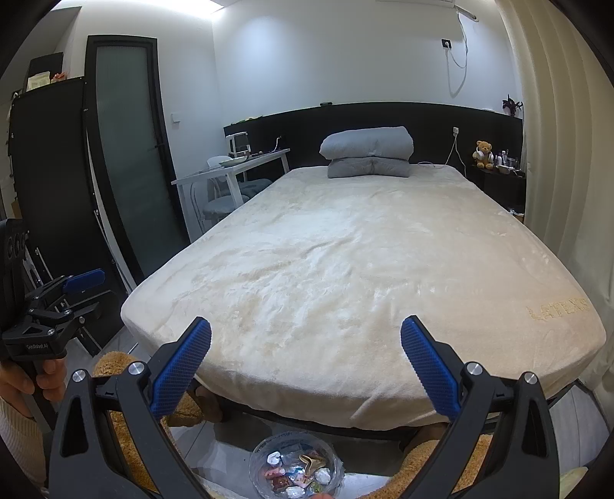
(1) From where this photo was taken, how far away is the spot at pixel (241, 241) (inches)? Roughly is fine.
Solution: approximately 34 inches
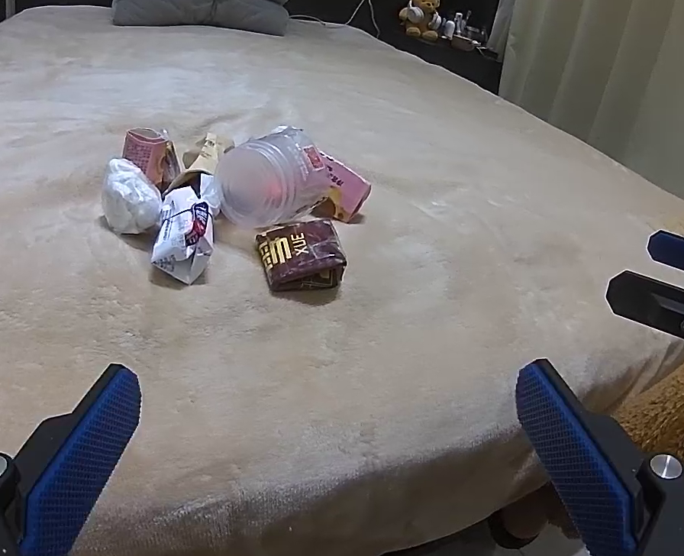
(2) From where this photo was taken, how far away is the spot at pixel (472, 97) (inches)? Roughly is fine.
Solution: approximately 42 inches
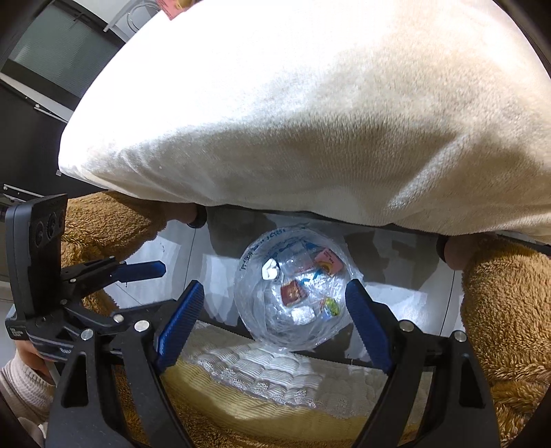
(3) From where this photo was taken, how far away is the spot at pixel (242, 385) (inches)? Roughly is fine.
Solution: approximately 10 inches
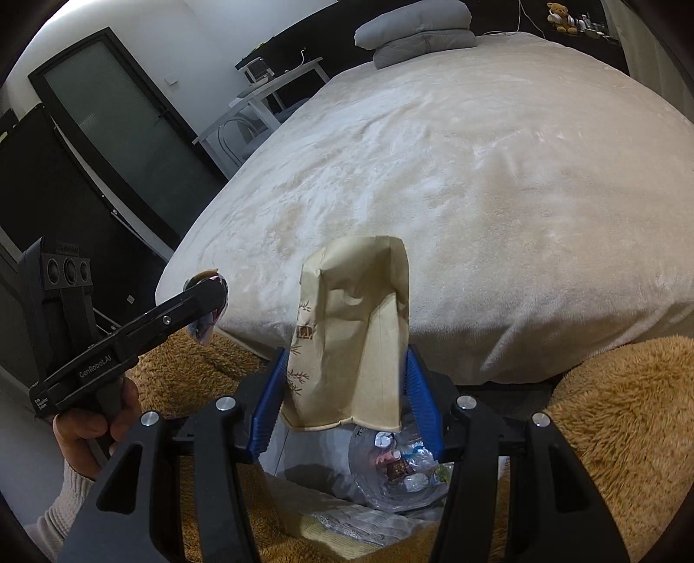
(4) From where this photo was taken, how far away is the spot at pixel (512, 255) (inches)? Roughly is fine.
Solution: approximately 8 inches
